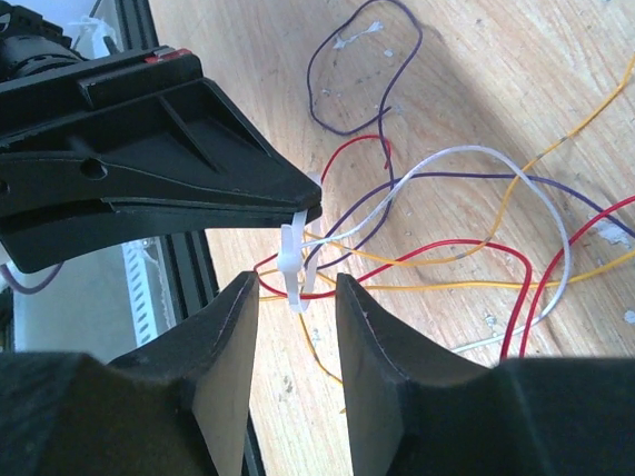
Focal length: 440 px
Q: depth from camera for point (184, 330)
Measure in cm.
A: 9.1 cm or so.
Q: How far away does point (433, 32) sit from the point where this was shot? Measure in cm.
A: Roughly 24.8 cm.
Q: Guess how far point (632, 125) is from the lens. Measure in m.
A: 0.180 m from the camera.
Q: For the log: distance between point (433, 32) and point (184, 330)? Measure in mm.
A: I'd say 229 mm.
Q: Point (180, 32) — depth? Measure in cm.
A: Depth: 45.6 cm.
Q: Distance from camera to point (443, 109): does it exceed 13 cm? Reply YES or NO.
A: YES
